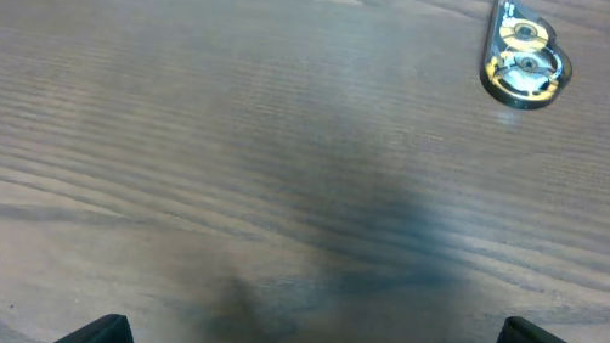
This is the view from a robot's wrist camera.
the tape roller sideways distance from gripper - Right: 4.8 in
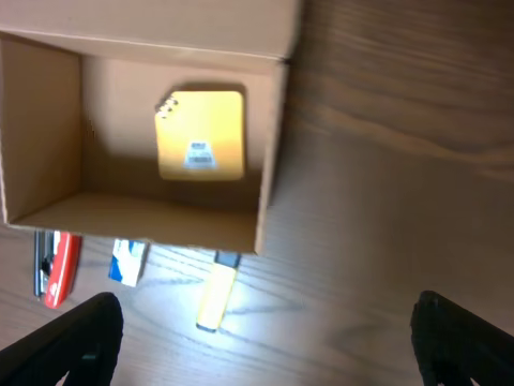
the lid seen at <231, 26> sideways distance from gripper - Left: 0.8 in
